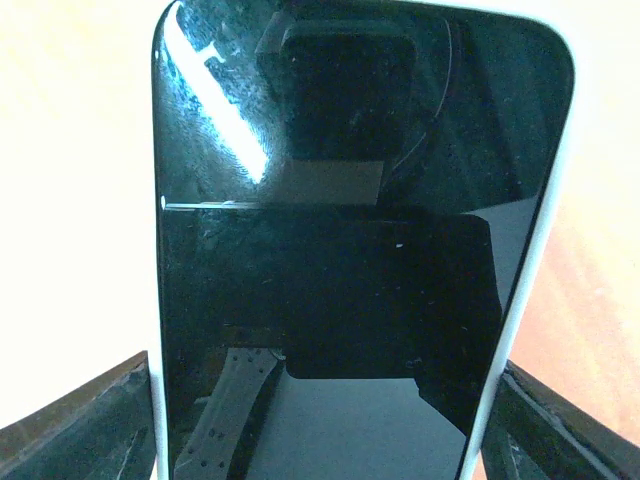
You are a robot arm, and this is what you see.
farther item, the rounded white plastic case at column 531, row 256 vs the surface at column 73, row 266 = surface at column 73, row 266
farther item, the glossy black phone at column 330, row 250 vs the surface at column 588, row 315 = surface at column 588, row 315
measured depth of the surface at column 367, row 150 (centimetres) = 6.8
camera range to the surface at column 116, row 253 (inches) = 8.1
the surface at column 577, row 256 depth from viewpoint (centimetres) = 28.6
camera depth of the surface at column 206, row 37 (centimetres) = 6.1
